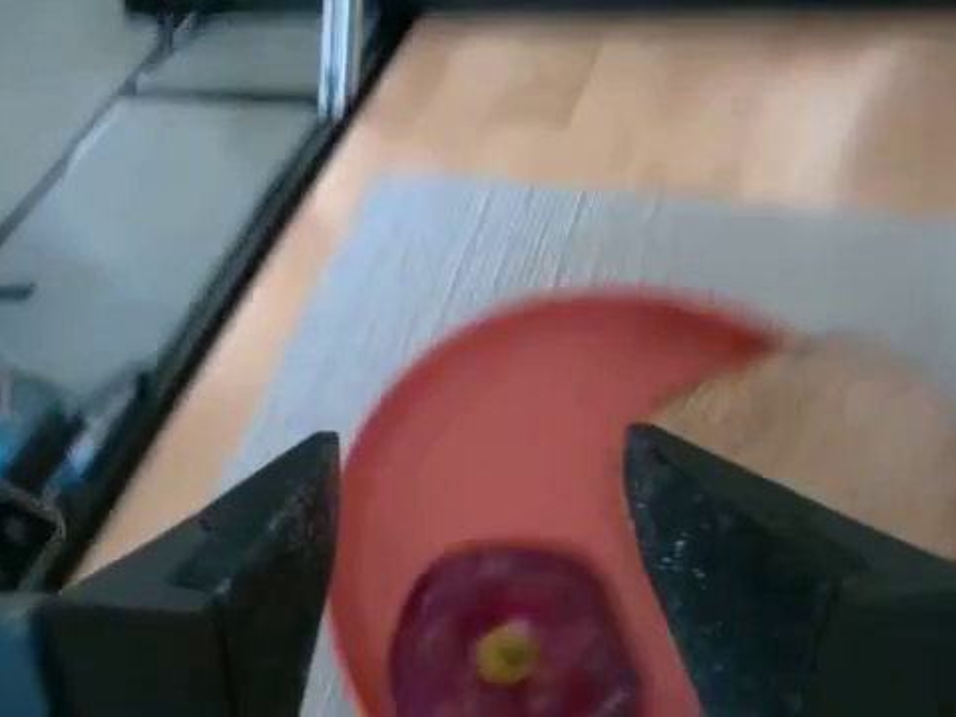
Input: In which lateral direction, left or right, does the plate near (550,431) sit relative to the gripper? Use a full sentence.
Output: Aligning the TCP with the plate requires a shift to the right.
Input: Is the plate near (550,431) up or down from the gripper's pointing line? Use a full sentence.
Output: In the tool frame, pointing straight at the plate near (550,431) requires the gripper to move down.
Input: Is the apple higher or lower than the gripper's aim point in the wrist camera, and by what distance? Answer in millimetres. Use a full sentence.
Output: According to the wrist camera, the apple sits relative to the claw's center line at 64mm down.
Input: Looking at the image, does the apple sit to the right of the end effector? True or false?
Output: true
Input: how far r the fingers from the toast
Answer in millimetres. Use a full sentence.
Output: The gap between the jaw tips and the toast is about 156mm.
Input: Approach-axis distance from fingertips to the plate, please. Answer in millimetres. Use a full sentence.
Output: Along the gripper's pointing direction, the plate lies ahead of the fingertips by 137mm.
